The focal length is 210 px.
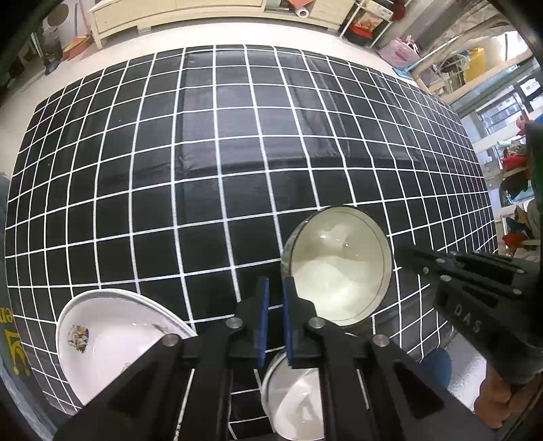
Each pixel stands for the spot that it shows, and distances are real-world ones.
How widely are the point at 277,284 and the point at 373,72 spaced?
51.3 centimetres

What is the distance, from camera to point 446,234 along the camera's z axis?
327 millimetres

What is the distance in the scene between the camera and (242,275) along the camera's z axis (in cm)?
22.4

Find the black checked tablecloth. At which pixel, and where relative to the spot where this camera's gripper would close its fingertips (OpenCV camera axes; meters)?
(238, 163), offset (-0.043, -0.112, 0.112)

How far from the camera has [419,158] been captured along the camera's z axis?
0.335 metres

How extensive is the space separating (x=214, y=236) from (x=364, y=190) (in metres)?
0.216

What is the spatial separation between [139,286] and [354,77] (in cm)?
51.8

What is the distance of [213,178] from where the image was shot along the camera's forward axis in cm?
23.2

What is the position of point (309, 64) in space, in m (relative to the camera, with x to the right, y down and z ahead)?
(0.068, -0.310, 0.304)

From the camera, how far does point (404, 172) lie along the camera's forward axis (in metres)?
0.314

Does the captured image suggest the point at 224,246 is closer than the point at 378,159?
Yes

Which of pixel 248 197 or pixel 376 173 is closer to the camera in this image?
pixel 248 197

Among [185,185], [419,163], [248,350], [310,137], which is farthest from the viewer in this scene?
[419,163]

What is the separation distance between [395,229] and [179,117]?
0.357 metres

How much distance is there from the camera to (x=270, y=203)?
0.802 ft

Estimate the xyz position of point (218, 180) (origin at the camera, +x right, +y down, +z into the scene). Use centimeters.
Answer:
(-6.5, -5.5, 23.3)

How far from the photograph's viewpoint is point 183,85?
0.239 metres

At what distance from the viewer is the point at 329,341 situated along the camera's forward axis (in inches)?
2.50
